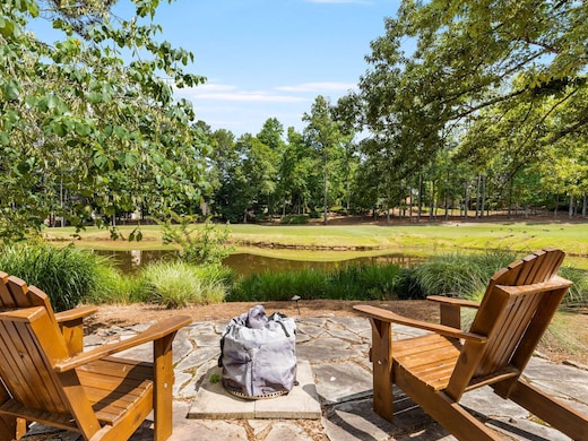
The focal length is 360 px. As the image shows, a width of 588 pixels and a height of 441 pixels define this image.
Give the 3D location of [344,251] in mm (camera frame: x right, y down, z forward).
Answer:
(2605, 1631, 19234)

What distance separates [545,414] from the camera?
212 cm

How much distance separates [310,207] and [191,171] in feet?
136

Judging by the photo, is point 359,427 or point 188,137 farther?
point 188,137

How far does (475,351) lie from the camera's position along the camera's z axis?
5.85 feet

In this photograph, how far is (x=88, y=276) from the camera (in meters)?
6.02

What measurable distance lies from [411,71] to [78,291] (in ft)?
23.7

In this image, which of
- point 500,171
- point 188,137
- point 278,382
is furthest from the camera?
point 500,171

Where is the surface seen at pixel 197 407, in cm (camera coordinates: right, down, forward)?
(-62, 120, 232)

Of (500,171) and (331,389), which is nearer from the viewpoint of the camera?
(331,389)

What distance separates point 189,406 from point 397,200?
7.71m

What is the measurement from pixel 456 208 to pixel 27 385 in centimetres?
5499

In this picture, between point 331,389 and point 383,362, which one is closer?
point 383,362

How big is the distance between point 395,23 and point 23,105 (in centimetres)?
1162

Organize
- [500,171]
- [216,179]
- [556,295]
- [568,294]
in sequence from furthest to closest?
[216,179] → [500,171] → [568,294] → [556,295]

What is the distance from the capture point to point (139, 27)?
2652 mm

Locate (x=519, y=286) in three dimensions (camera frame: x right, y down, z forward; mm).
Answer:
(1079, 317, 1797)

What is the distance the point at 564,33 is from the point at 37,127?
241 inches

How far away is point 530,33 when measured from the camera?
543 centimetres

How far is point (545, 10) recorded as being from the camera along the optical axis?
575 centimetres

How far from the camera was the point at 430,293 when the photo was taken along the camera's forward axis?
21.6ft

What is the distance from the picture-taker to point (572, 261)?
13701 mm

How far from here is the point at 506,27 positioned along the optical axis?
222 inches
